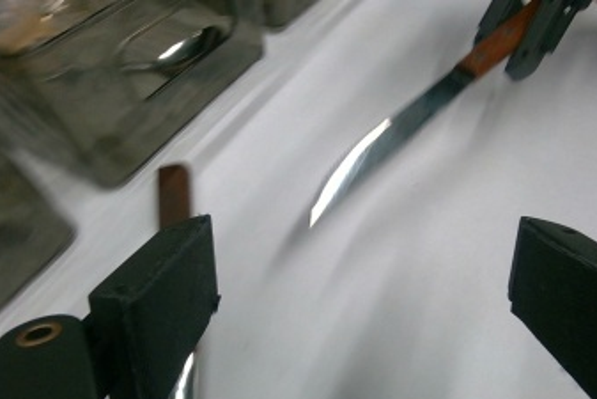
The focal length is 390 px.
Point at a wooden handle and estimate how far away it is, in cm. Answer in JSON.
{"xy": [496, 46], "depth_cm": 19.3}
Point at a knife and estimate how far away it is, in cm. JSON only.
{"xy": [379, 151], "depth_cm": 21.8}
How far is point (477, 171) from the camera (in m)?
0.21
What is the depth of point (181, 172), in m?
0.19
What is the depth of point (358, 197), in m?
0.20
